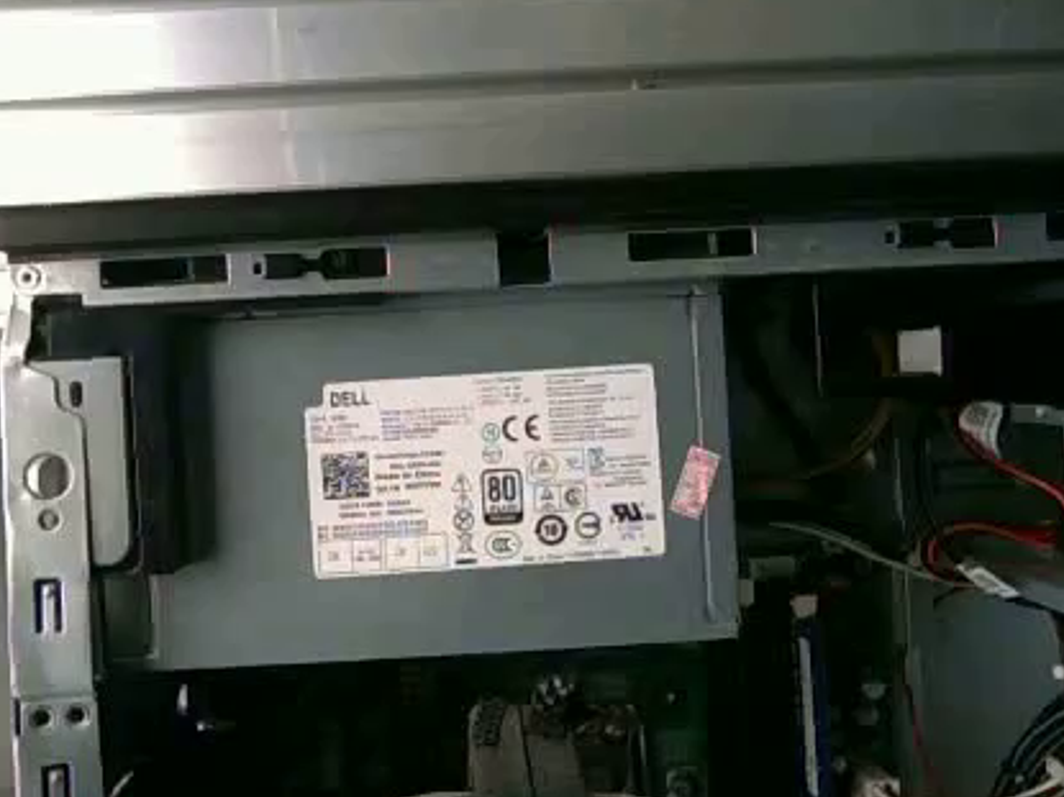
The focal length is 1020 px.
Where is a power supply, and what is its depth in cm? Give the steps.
Position in the image: (439, 475)
Endpoints: (197, 489), (684, 464)
Span in the image = √((684 − 197)² + (489 − 464)²) = 488 px
True span ≈ 10.6 cm
Distance = focal length × true span ÷ span in the image = 1020 × 10.6 ÷ 488 = 22.2 cm
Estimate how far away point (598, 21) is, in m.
0.385
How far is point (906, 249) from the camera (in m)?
0.217
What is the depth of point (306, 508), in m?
0.222
